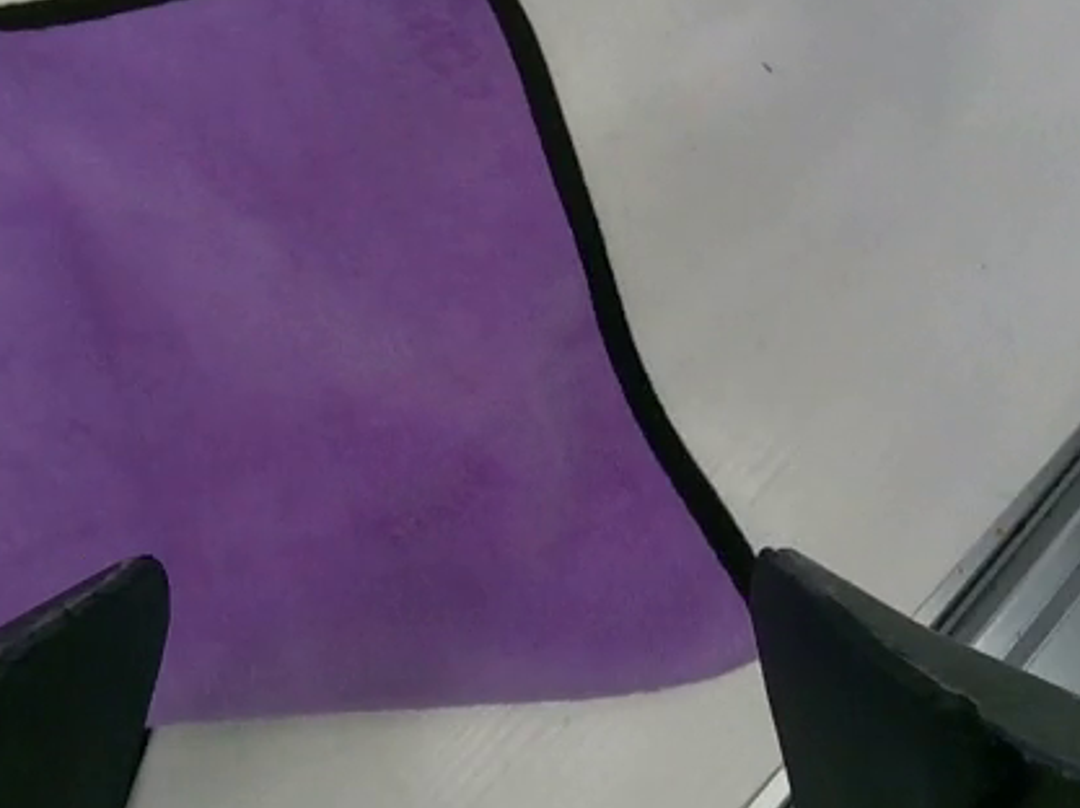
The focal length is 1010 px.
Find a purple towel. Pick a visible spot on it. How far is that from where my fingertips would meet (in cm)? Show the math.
Where the fingertips would meet: pixel (460, 569), depth ~ 14.8 cm
Purple towel: pixel (203, 283), depth ~ 29.2 cm
Forward = object depth - fingertip depth = 29.2 - 14.8 = 14.4 cm
Right of the fingertips ~ -8.3 cm
Down from the fingertips ~ -5.9 cm
Total distance = sqrt(forward**2 + right**2 + down**2) = sqrt(14.4**2 + (-8.3)**2 + (-5.9)**2) = 17.6 cm
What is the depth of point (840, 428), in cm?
32.8
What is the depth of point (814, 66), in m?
0.342
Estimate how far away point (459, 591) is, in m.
0.288
